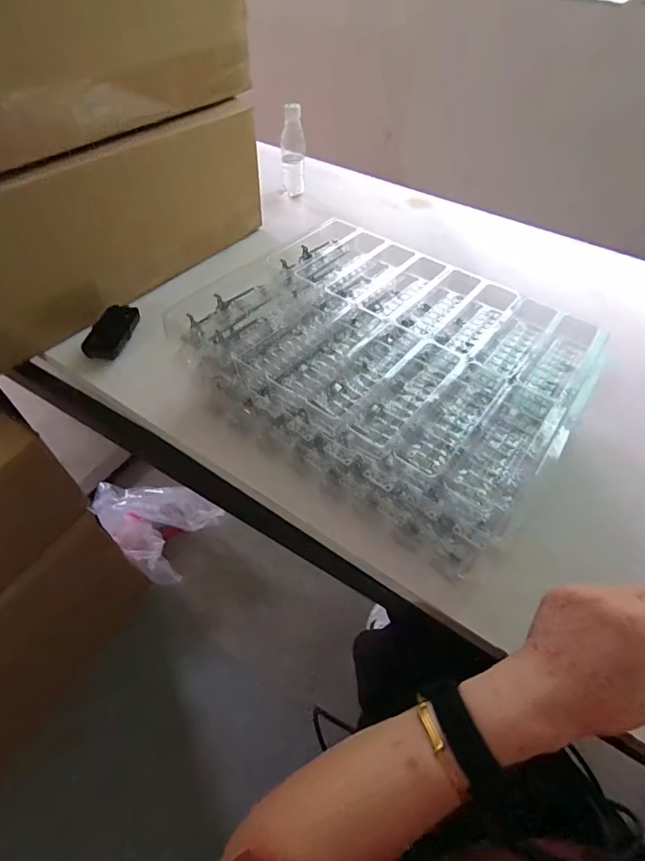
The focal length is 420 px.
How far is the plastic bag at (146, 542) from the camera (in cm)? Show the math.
Edges: (90, 506), (224, 513)
Actual span ≈ 37.2 cm
Apparent span = sqrt((224 - 90)^2 + (513 - 506)^2) = 134 px
Distance from the camera = focal length * actual span / apparent span = 420 * 37.2 / 134 = 116.6 cm
